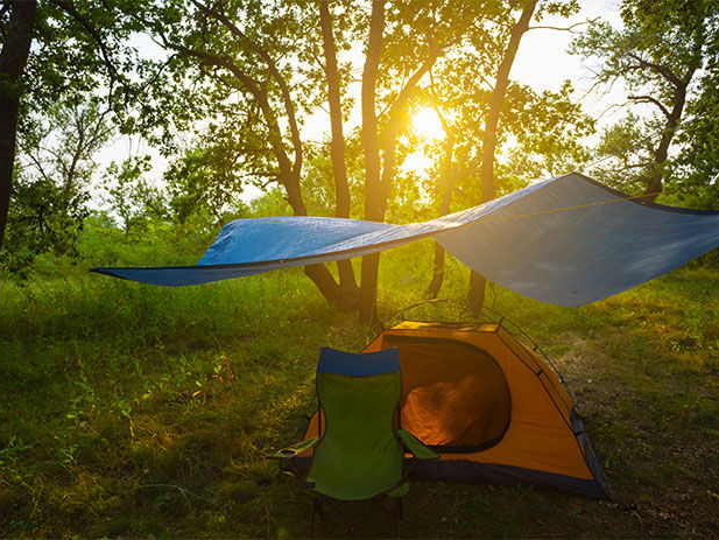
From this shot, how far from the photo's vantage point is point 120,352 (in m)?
6.08

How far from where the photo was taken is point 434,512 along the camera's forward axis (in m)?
2.90

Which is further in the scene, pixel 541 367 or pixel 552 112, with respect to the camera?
pixel 552 112

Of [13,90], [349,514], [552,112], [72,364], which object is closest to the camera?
[349,514]

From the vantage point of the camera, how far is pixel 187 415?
13.9 feet

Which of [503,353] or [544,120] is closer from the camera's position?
[503,353]

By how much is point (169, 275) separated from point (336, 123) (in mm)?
5444

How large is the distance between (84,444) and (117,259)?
8.71 metres

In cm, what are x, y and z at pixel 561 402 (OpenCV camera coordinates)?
(173, 114, 332)

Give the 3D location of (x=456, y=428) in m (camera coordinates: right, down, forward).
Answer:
(0.90, 1.46, 3.61)

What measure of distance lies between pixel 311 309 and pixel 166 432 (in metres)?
4.40

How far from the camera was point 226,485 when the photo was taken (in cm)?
326

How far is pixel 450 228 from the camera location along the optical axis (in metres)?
3.06

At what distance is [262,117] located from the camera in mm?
8554

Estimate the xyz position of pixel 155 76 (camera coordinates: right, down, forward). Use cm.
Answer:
(-351, -334, 697)

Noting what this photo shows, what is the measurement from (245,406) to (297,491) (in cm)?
155

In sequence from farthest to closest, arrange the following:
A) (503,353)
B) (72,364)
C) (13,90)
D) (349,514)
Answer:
(72,364) > (13,90) > (503,353) > (349,514)

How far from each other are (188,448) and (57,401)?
2.08 m

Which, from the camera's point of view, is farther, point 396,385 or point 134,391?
point 134,391

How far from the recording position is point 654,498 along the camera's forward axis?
2898 mm

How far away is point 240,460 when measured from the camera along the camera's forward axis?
363 centimetres

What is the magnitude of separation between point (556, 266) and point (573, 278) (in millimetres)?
166

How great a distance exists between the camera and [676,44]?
11.2 meters
